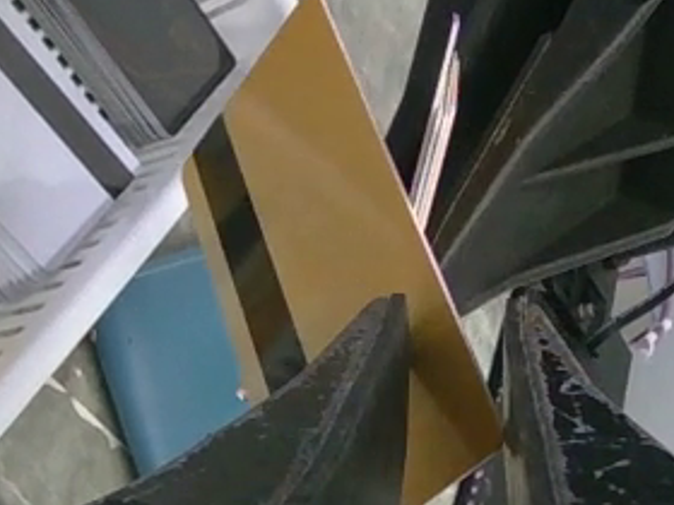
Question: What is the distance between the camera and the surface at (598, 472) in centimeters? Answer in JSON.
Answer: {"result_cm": 8.3}

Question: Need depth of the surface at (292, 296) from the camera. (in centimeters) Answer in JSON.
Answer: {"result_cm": 17.2}

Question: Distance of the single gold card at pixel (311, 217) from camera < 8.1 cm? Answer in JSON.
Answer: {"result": false}

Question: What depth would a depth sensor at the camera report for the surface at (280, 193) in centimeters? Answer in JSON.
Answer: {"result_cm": 17.5}

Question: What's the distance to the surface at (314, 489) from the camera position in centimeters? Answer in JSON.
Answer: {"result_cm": 8.3}

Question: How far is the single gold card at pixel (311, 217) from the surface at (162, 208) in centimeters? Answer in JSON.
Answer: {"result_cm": 16.8}

